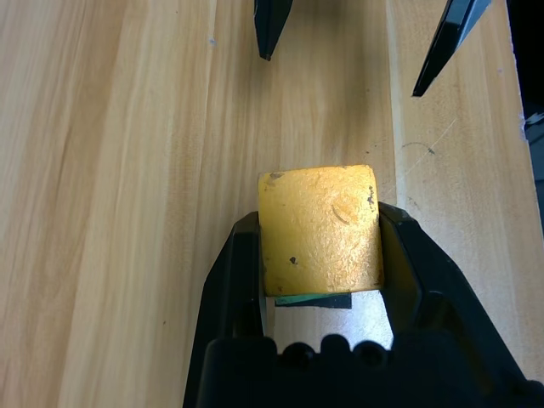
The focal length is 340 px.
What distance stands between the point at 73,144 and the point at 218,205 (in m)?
0.121

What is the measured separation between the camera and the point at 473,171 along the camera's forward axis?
228mm

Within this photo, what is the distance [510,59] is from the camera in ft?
0.798

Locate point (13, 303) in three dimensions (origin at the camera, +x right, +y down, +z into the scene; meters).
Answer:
(-0.176, 0.067, 0.226)

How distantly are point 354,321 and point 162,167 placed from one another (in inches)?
6.61

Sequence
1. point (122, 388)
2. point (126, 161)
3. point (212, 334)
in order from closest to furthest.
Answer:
point (212, 334)
point (122, 388)
point (126, 161)

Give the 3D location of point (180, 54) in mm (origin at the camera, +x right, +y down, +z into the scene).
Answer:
(-71, -117, 260)

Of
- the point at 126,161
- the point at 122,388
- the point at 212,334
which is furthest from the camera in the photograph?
the point at 126,161

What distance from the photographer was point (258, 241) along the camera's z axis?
103 mm

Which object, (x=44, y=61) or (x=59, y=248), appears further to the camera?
(x=44, y=61)

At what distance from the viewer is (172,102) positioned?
0.827ft

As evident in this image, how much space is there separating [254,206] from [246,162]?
0.106 ft

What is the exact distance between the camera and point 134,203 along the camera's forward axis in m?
0.237

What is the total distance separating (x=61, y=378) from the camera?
21.4cm

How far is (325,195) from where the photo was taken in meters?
0.112

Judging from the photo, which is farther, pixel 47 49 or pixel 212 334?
pixel 47 49

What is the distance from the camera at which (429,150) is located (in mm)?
232

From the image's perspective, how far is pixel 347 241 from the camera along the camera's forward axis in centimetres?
10.9

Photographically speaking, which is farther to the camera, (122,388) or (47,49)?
(47,49)

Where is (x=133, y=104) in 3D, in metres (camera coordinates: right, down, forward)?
(-0.105, -0.076, 0.254)

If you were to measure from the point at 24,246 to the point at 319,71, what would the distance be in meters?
0.247

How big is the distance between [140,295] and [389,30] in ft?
0.869

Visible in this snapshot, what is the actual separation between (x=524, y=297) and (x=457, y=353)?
0.198 meters
